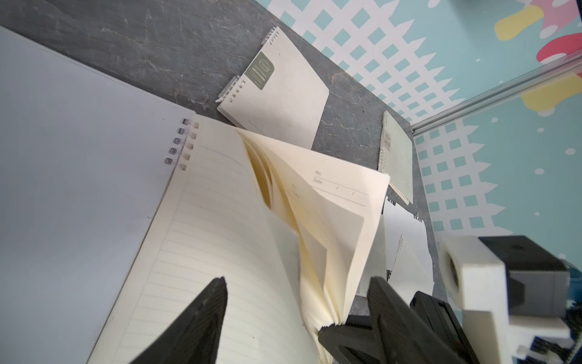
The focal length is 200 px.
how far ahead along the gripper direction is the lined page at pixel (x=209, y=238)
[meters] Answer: 0.103 m ahead.
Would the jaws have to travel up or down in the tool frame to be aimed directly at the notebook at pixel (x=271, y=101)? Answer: In the gripper frame, pointing straight at the notebook at pixel (x=271, y=101) requires the gripper to move up.
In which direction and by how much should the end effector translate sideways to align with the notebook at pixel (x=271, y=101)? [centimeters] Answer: Best guess: 3.4 cm to the left.
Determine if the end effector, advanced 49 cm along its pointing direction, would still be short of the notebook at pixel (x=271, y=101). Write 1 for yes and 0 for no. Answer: 0
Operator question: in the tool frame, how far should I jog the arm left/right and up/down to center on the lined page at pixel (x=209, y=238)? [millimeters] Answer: Move the gripper 90 mm to the left and 64 mm down.
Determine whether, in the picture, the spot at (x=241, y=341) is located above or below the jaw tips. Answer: The spot at (x=241, y=341) appears below the jaw tips in the picture.
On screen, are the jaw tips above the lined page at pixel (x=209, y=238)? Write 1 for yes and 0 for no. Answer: 0.
